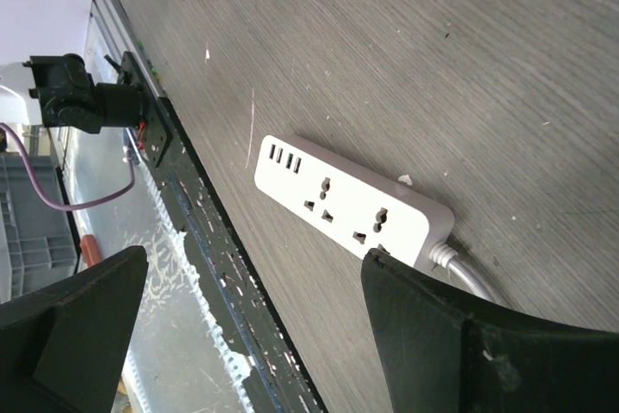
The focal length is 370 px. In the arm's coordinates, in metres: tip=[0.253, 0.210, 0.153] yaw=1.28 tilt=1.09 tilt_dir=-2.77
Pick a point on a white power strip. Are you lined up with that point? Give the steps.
White power strip: pixel (368, 211)
Going straight down, the gripper lands at: (399, 227)
Gap right in the image ≈ -0.023 m
Gap up in the image ≈ 0.009 m
Image right, in the arm's axes = (cos(yaw), sin(yaw)) = (cos(1.28), sin(1.28)) = (0.287, 0.958)
Image up, in the arm's axes = (-sin(yaw), cos(yaw)) = (-0.958, 0.287)
Move = gap right × image right + gap up × image up = -0.023 × (0.287, 0.958) + 0.009 × (-0.958, 0.287) = (-0.015, -0.019) m
Goal = tip + move = (0.253, 0.210) + (-0.015, -0.019) = (0.238, 0.191) m
Distance to move = √((-0.015)² + (-0.019)²) = 0.024 m
Lined up (within 0.02 m)? 0.024 ≥ 0.02, so no
